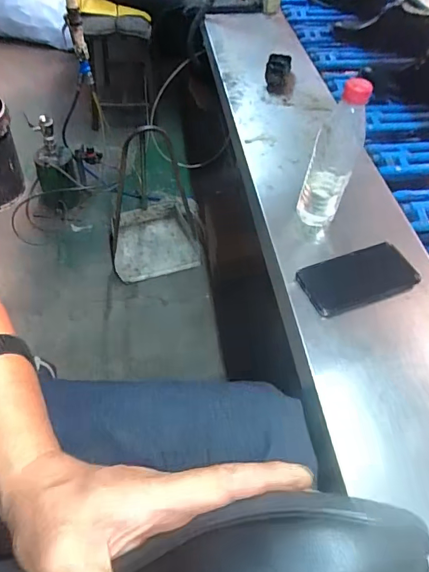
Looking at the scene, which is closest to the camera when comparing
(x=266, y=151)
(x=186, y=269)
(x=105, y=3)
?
(x=266, y=151)

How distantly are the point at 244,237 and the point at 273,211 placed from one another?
79.0 cm

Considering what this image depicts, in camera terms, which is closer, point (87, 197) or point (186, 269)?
point (186, 269)

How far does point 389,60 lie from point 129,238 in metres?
1.149

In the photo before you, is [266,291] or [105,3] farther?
[105,3]

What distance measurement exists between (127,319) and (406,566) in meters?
1.374

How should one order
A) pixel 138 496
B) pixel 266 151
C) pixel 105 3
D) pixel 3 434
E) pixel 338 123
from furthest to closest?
pixel 105 3
pixel 266 151
pixel 338 123
pixel 3 434
pixel 138 496

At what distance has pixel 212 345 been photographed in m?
1.436

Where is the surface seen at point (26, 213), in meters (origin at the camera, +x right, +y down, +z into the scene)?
(-0.814, -0.317, 1.749)

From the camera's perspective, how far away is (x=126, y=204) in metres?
1.944

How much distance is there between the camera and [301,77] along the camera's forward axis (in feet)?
3.307

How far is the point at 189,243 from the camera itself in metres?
1.684

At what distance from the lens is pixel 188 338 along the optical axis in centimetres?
146.5

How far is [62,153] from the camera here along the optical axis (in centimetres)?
171.9

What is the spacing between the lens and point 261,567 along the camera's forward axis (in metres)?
0.216

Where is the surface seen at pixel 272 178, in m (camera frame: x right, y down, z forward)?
(0.106, -0.202, 0.774)

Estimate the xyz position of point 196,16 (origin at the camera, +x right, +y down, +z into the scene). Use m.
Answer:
(-0.058, -0.859, 1.264)

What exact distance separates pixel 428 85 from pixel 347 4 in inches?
26.97

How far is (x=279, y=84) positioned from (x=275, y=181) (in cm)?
35.9

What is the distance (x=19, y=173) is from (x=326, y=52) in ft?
4.353

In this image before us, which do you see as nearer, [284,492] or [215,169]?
[284,492]

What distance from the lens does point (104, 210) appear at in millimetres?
1980

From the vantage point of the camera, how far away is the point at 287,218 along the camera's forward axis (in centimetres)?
71.9
